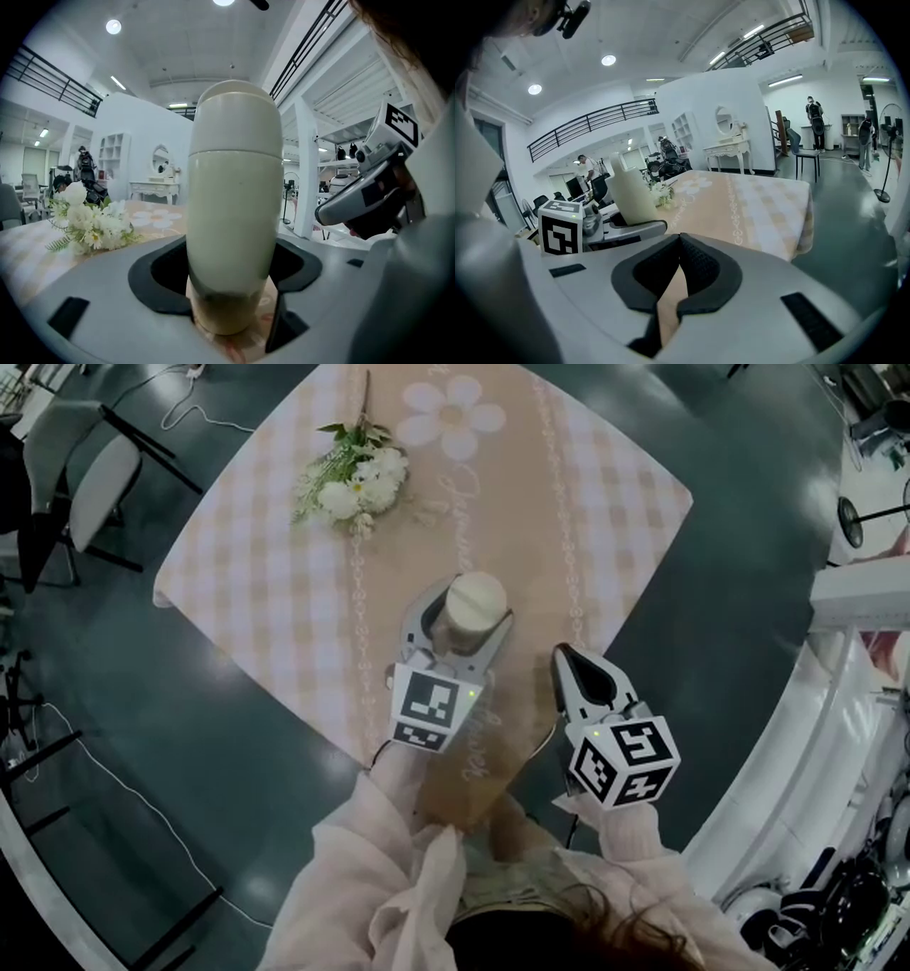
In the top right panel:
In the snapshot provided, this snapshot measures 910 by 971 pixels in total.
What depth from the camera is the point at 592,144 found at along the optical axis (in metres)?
3.485

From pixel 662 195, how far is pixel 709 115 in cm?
265.5

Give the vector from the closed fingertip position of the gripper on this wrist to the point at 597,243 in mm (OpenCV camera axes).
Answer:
(-104, 32, 2)

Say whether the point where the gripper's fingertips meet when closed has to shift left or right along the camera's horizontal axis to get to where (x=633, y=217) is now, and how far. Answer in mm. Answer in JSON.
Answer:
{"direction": "left", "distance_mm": 68}

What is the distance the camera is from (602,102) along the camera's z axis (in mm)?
3318

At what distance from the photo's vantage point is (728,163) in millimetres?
2516

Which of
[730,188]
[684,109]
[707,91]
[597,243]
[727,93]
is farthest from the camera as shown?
[684,109]

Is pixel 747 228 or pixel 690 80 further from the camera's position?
pixel 690 80

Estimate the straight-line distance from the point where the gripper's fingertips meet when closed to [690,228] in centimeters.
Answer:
16.3

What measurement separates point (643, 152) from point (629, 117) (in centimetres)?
180.0

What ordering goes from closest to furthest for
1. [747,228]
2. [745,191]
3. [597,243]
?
[597,243]
[747,228]
[745,191]

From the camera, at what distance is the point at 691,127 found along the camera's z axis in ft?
9.527

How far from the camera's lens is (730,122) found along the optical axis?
2043mm

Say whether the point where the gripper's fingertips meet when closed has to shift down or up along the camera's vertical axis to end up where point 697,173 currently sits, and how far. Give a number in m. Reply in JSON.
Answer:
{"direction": "up", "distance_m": 0.094}

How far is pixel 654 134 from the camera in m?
4.637

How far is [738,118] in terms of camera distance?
6.004ft

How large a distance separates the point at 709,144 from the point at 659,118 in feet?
10.027

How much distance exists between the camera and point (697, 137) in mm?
3004

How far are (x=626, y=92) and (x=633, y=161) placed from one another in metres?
3.356

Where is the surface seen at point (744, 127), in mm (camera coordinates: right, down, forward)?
(1209, -1022, 1761)

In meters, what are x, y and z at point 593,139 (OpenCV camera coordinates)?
(-3.436, -1.608, 3.425)

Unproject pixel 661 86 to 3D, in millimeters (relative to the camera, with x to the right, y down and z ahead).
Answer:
(-746, -3614, 3362)

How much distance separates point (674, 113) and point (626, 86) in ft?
9.987

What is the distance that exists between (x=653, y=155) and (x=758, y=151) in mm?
3287

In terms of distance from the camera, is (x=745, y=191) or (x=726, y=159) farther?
(x=726, y=159)

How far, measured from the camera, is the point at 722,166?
2733 millimetres

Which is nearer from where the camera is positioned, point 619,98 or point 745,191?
point 745,191
